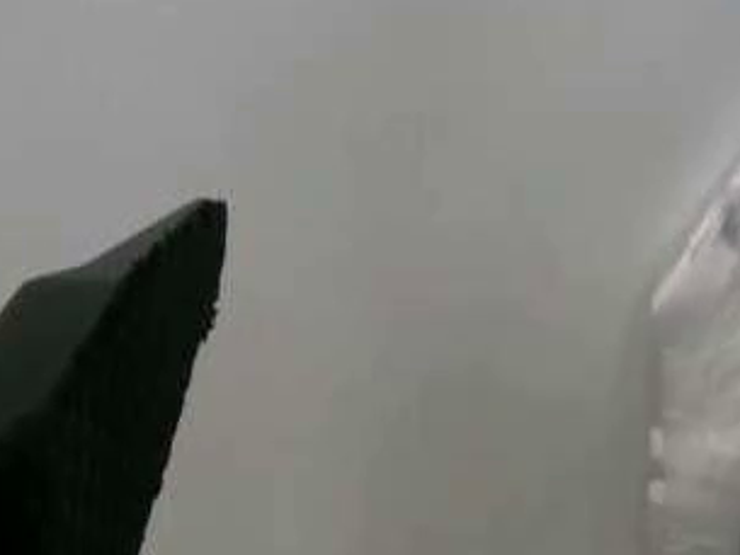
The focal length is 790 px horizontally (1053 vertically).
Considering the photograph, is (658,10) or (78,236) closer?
(658,10)

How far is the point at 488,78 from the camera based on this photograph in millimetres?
464

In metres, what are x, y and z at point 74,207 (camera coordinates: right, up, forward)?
(-0.184, 0.034, 0.514)

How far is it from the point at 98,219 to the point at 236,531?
0.576 feet

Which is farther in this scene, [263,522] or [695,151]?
[263,522]

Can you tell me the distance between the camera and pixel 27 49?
0.501 meters

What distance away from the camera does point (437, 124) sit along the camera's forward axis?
473 mm

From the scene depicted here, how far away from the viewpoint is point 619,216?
46.5cm

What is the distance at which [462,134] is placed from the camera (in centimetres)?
47.2

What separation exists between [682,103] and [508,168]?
10.7 cm

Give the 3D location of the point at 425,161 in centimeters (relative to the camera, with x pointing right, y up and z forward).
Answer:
(3.5, 5.4, 47.7)

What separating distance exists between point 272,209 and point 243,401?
96 mm

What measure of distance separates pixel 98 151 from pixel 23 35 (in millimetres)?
69

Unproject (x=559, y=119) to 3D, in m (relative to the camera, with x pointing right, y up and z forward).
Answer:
(0.114, 0.071, 0.462)

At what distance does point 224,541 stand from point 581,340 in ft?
0.831

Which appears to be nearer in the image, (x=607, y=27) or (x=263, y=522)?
(x=607, y=27)

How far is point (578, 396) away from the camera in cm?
48.7

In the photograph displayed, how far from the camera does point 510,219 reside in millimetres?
475

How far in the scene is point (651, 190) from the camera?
0.460m

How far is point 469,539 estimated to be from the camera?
512 millimetres

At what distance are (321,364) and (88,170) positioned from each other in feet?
0.562
